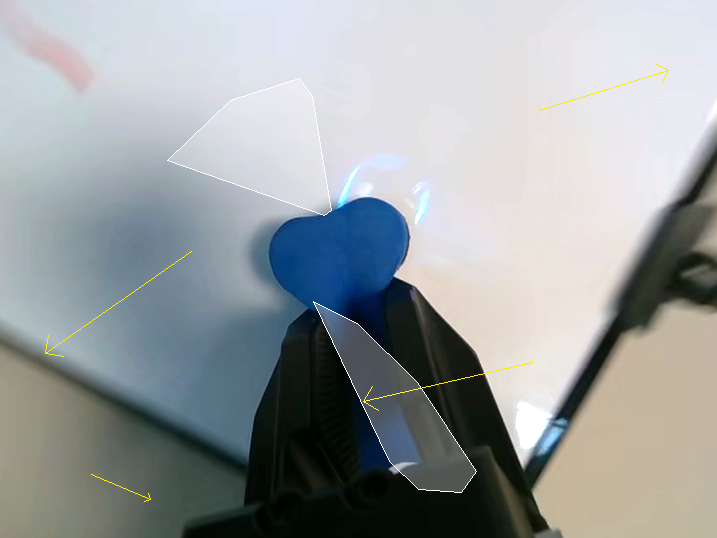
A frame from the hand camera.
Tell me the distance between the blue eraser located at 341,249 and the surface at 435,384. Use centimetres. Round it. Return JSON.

{"value_cm": 5}

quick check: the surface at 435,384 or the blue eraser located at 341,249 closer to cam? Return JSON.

{"value": "surface at 435,384"}

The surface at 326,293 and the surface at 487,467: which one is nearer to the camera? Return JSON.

{"value": "surface at 487,467"}

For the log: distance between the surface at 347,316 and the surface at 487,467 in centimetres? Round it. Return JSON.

{"value_cm": 6}

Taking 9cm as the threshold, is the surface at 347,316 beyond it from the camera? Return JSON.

{"value": true}

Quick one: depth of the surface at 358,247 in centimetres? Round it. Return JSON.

{"value_cm": 12}

